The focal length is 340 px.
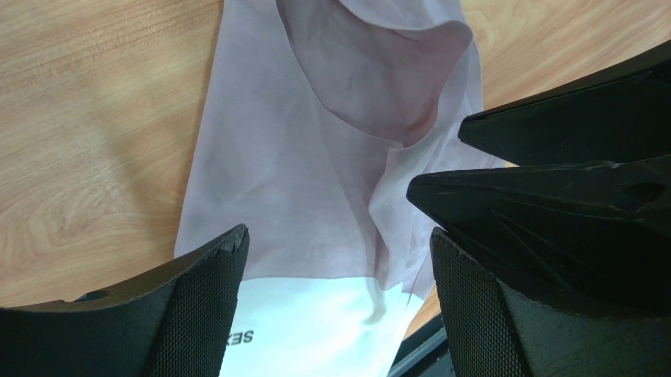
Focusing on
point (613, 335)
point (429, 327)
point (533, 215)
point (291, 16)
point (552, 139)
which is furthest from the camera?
point (429, 327)

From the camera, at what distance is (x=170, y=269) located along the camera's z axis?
0.312 feet

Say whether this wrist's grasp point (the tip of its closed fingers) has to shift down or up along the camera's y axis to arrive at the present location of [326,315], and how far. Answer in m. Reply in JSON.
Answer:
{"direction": "down", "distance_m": 0.055}

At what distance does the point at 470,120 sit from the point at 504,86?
0.095 metres

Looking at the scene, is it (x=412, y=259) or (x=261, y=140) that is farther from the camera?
(x=412, y=259)

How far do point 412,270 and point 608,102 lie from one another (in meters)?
0.141

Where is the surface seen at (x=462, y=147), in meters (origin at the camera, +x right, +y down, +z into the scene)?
(0.073, -0.026, 0.204)

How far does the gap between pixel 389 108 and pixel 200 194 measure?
0.109m

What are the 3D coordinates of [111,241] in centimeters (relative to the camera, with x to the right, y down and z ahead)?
(-10.3, 2.2, 15.2)

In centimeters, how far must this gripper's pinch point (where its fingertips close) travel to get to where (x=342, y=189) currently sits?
4.5

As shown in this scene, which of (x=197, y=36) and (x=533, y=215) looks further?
(x=197, y=36)

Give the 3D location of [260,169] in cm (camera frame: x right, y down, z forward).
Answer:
(-4.0, -1.1, 17.2)

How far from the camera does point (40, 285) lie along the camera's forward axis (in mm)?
144

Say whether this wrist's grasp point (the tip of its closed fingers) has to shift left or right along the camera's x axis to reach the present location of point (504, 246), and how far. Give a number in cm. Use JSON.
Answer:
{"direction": "right", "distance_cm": 5.6}

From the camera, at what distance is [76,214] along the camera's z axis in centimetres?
14.4

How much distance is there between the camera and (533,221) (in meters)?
0.099

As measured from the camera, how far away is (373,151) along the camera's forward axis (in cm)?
19.1

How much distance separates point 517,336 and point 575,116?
9.3 cm

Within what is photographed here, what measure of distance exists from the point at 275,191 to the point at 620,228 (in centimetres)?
14.0

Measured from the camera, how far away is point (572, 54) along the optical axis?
0.250 metres

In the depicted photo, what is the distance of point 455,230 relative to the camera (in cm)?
13.0

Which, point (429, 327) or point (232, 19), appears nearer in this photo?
point (232, 19)

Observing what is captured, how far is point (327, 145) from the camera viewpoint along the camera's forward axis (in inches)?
7.20

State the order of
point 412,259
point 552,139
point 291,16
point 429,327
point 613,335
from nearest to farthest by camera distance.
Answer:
point 613,335 < point 552,139 < point 291,16 < point 412,259 < point 429,327

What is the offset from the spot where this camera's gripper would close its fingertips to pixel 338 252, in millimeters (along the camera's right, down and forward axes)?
(0, 16, 46)

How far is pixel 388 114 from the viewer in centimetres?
19.0

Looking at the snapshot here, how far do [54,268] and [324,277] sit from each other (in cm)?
12.6
